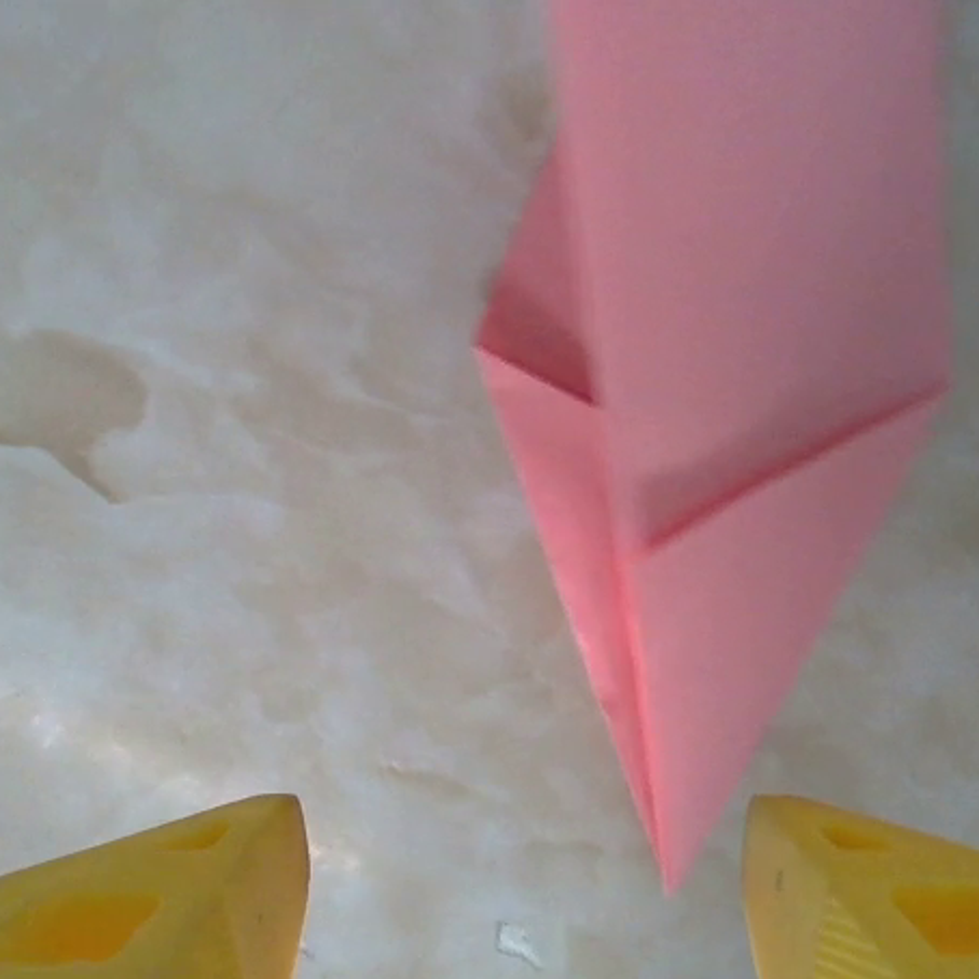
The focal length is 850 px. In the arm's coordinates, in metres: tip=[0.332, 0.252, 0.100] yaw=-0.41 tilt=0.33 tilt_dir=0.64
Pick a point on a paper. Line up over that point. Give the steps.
Paper: at (716, 331)
Where the gripper would land: (449, 612)
Error right in the picture ≈ 0.058 m
Error up in the picture ≈ 0.061 m
Picture right, in the arm's axes = (cos(yaw), sin(yaw)) = (cos(-0.41), sin(-0.41)) = (0.917, -0.399)
Picture up, in the arm's axes = (-sin(yaw), cos(yaw)) = (0.399, 0.917)
Move = error right * picture right + error up * picture up = 0.058 * (0.917, -0.399) + 0.061 * (0.399, 0.917) = (0.078, 0.033) m
New position = tip + move = (0.332, 0.252) + (0.078, 0.033) = (0.410, 0.285) m
Length of the move = sqrt(0.078^2 + 0.033^2) = 0.085 m
Lined up before moving (within 0.02 m)? 0.085 >= 0.02, so no
